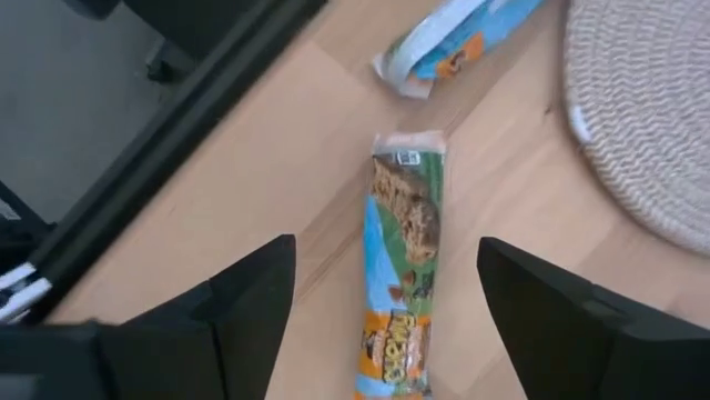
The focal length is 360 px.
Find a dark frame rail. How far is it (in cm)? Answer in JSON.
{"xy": [166, 145], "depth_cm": 18.9}
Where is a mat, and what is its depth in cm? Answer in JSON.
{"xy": [643, 122], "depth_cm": 17.7}
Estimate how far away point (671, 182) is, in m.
0.176
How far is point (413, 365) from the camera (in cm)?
16.8
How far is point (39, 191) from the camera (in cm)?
96.3
